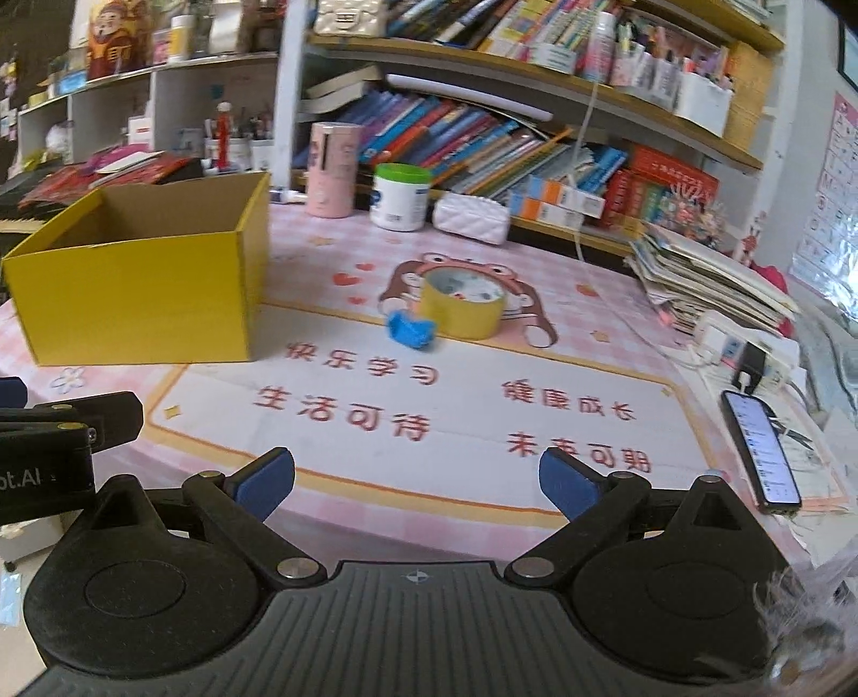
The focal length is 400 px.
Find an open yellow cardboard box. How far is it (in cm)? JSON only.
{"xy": [140, 301], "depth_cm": 26.5}
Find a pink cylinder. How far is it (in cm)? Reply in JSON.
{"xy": [333, 169], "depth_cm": 60.0}
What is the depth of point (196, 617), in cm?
4.0
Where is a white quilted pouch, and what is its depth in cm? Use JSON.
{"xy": [472, 217], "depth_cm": 62.6}
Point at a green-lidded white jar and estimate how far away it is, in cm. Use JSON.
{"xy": [400, 197], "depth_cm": 60.2}
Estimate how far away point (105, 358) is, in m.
0.286
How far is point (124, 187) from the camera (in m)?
0.370
